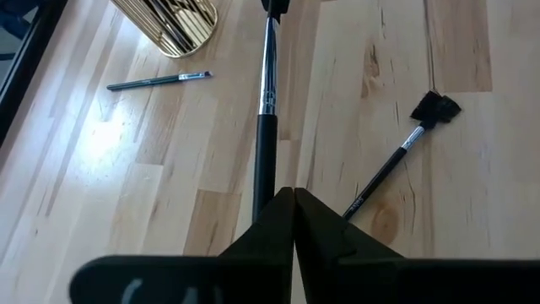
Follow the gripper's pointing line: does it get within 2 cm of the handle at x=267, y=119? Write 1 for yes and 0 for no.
0
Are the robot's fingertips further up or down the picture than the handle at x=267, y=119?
In the picture, the robot's fingertips appear further down.
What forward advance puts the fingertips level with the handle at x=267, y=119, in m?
Still 0.006 m.
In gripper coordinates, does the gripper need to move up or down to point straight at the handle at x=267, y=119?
The gripper should go up.
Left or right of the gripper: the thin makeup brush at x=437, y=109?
Right, I think.
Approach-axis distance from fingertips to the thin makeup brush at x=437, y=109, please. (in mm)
Roughly 99 mm ahead of the tips.
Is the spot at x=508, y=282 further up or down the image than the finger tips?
In the image, the spot at x=508, y=282 appears further down.
